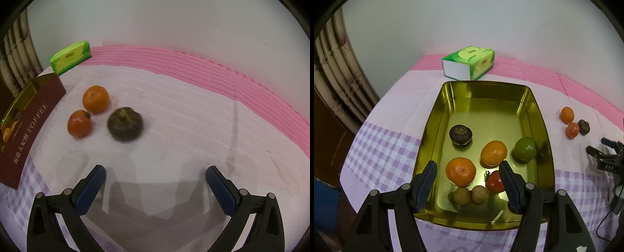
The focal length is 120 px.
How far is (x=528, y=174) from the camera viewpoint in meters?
0.16

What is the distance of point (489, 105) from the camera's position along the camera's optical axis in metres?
0.24

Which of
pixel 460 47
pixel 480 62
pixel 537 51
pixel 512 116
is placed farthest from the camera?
pixel 460 47

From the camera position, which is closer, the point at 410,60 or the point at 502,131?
the point at 502,131

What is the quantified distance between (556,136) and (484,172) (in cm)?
16.5

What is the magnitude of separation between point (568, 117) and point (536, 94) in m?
0.10

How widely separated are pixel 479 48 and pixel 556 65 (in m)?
0.31

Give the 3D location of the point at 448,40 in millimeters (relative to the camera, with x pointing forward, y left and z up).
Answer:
(375, 80, 366)

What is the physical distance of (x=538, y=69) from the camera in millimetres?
338

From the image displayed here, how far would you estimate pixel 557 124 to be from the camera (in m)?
0.21

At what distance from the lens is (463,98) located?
25.6 centimetres

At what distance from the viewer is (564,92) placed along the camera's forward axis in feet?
0.90

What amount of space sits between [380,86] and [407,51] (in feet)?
1.55

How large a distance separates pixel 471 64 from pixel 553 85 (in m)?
0.27

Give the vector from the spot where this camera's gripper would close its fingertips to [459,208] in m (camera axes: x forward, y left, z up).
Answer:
(0.013, 0.012, -0.075)

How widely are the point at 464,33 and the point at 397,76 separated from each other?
50.3 cm

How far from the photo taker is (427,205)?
0.15m

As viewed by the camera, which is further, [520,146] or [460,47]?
[460,47]

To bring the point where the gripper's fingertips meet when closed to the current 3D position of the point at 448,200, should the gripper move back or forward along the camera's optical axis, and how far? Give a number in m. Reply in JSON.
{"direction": "forward", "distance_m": 0.021}

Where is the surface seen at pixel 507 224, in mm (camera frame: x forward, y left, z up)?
(115, -51, -120)

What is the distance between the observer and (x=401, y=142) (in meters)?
0.20

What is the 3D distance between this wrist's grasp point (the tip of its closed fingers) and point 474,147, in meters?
0.07

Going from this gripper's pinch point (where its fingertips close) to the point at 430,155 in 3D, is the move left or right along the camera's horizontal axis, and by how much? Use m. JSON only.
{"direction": "left", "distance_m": 0.059}

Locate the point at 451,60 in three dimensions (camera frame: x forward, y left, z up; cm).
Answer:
(26.2, 4.3, 17.9)

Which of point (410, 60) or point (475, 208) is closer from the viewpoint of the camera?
point (475, 208)

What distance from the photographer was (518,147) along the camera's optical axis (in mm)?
165

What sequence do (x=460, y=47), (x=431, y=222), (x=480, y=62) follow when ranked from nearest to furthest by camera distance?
(x=431, y=222) → (x=480, y=62) → (x=460, y=47)
